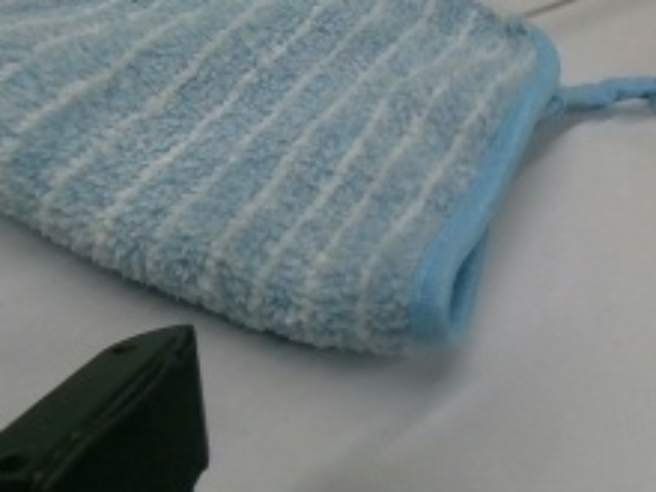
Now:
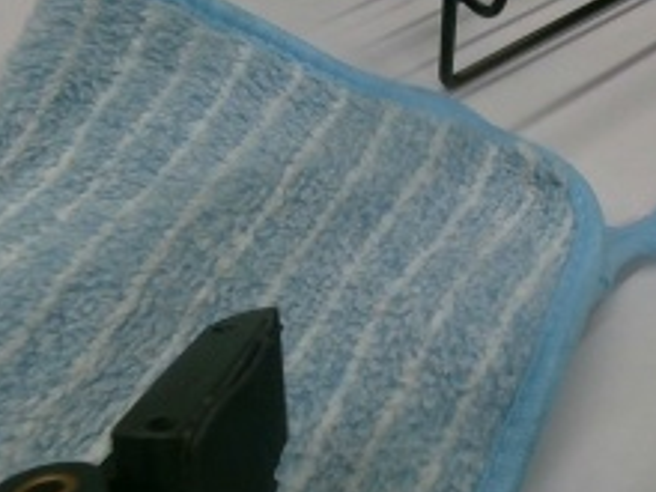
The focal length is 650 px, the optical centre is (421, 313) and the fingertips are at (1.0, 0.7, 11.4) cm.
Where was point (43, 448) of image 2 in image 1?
[123, 150]
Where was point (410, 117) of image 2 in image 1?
out of view
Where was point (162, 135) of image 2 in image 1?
out of view
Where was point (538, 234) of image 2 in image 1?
[510, 60]
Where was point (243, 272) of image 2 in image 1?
[279, 68]
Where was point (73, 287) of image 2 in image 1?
[146, 53]
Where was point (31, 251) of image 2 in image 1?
[109, 29]
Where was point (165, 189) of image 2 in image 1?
[217, 7]
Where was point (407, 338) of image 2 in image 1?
[412, 106]
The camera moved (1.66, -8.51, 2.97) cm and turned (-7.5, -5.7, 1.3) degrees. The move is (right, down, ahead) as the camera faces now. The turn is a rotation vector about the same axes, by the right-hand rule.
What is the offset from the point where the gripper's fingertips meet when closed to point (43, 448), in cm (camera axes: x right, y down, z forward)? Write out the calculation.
Match in image 1: (123, 150)
Lens distortion: small
Without the rotation = (123, 150) rotated by (7.5, 5.7, -1.3) degrees = (183, 71)
Parallax in y = 71 - 448 = -377 px
Pixels from centre = 71 - 313 = -242 px
Depth = (focal length * move down - pixels from centre * move ahead) / parallax = (650 * (-8.51) - (-242) * 2.97) / (-377) = (-5531.5 - (-718.74)) / (-377) = -4812.76 / (-377) = 12.8 cm
Right of the camera = (x - centre x) * depth / focal length = (43 - 421) * 12.8 / 650 = -7.4 cm
Down from the camera = (y - centre y) * depth / focal length = (448 - 313) * 12.8 / 650 = 2.7 cm
Offset = (right, down, depth) - fingertips = (-7.4, 2.7, 12.8) - (1.0, 0.7, 11.4) = (-8.4, 2.0, 1.4) cm
Would closing now pinch that exact spot? no
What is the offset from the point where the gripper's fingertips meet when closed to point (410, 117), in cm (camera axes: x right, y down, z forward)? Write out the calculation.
Match in image 1: out of view, so can't triangulate
Depth: about 17.2 cm
Right of the camera = (x - centre x) * depth / focal length = (410 - 421) * 17.2 / 650 = -0.3 cm
Down from the camera = (y - centre y) * depth / focal length = (117 - 313) * 17.2 / 650 = -5.2 cm
Offset = (right, down, depth) - fingertips = (-0.3, -5.2, 17.2) - (1.0, 0.7, 11.4) = (-1.3, -5.9, 5.8) cm
Would closing now pinch that exact spot? no
